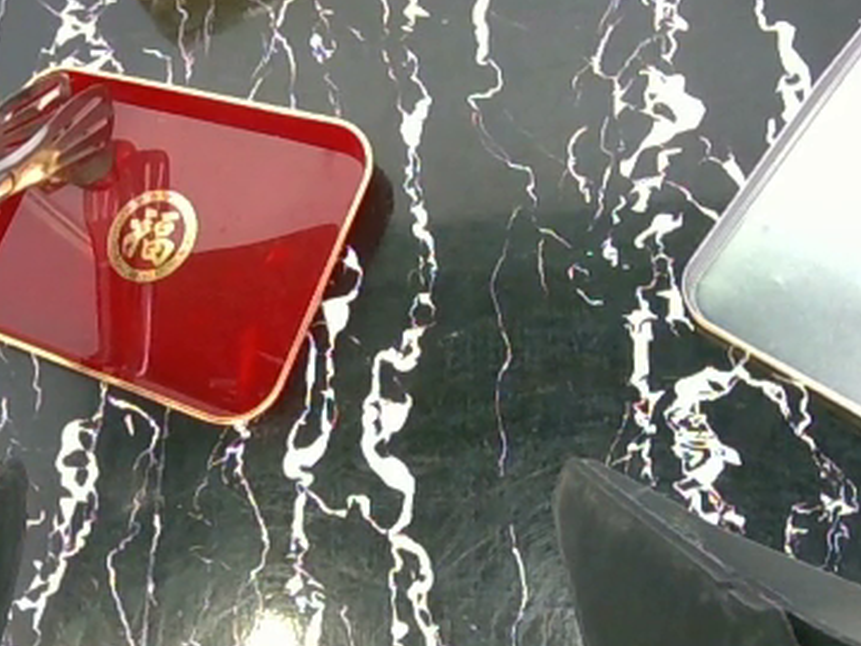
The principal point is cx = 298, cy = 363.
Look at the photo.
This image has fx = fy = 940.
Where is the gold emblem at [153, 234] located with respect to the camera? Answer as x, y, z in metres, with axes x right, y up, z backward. -0.080, 0.071, -0.521
